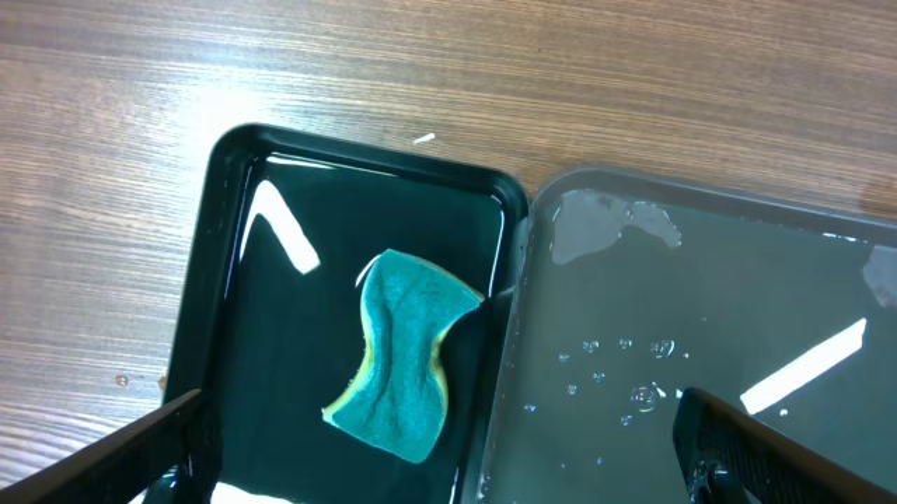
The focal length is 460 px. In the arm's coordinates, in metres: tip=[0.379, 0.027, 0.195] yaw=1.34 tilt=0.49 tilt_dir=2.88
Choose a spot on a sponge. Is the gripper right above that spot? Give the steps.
Sponge: pixel (390, 408)
Spot straight below the gripper: (443, 320)
Gap right in the image ≈ -0.031 m
Gap up in the image ≈ -0.052 m
Image right, in the arm's axes = (cos(yaw), sin(yaw)) = (cos(1.34), sin(1.34)) = (0.229, 0.973)
Image up, in the arm's axes = (-sin(yaw), cos(yaw)) = (-0.973, 0.229)
Move = gap right · image right + gap up · image up = -0.031 · (0.229, 0.973) + (-0.052) · (-0.973, 0.229) = (0.043, -0.042) m
Target = tip + move = (0.379, 0.027) + (0.043, -0.042) = (0.422, -0.015) m
Length of the move = √(0.043² + (-0.042)²) = 0.060 m
Lined up (within 0.02 m)? 0.060 ≥ 0.02, so no
